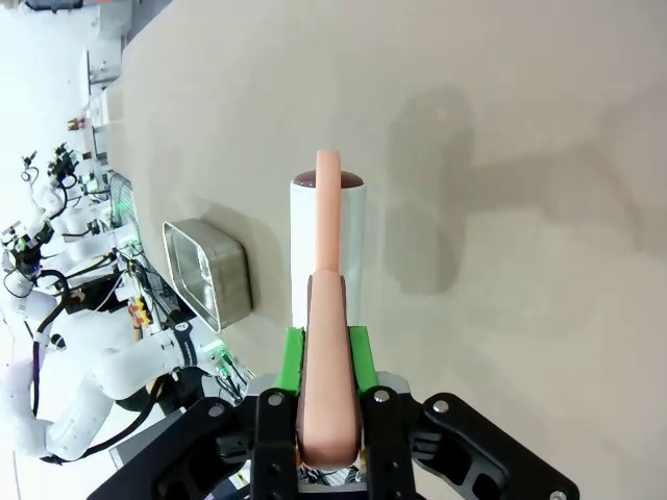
- Compare the spot at pixel x=359, y=394 with the spot at pixel x=192, y=85: which one is closer to the camera?
= spot at pixel x=359, y=394
- I need to know: is the spot at pixel x=102, y=105 over 0.9 metres from the camera?
= Yes
- Checking: how far is the spot at pixel x=479, y=209 from my camera right now (m)? Just the number.
= 0.216
- Which lies at a shorter distance from the camera: the spot at pixel x=60, y=454 or the spot at pixel x=650, y=144?
= spot at pixel x=650, y=144
